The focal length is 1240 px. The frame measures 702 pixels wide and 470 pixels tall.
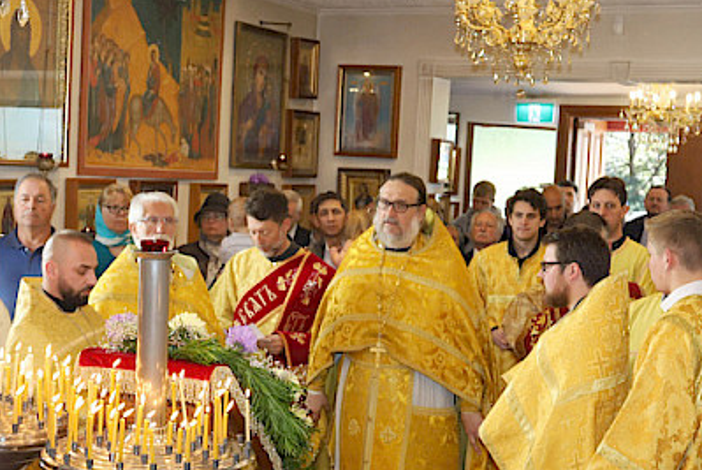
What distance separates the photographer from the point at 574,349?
4.60m

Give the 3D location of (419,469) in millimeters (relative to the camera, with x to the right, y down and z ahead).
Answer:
(321, 1096, 5763)

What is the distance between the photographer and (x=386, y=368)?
580 centimetres

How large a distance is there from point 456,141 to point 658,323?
16576mm

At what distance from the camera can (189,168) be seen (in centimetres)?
1082

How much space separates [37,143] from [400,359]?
420 cm

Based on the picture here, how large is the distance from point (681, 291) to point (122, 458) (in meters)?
2.38

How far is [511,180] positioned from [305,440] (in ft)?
57.3

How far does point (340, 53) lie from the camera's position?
13.1m

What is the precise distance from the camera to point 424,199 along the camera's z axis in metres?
5.86

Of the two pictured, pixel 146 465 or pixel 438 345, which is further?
pixel 438 345

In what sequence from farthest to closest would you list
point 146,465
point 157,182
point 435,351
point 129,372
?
point 157,182
point 435,351
point 129,372
point 146,465

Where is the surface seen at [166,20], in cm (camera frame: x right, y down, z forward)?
(-155, -180, 1039)

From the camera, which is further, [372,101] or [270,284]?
[372,101]

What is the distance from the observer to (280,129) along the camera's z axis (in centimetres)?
1235

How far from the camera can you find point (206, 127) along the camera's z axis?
11.1m

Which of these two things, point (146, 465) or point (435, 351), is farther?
point (435, 351)

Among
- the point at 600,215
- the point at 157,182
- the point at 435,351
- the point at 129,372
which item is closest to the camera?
the point at 129,372

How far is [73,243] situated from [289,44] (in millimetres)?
7703

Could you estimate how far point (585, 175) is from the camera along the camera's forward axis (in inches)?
804

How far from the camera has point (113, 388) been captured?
10.4 feet

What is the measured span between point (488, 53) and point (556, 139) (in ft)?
34.8

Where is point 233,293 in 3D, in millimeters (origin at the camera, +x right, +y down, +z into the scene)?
(-632, 311, 6600)
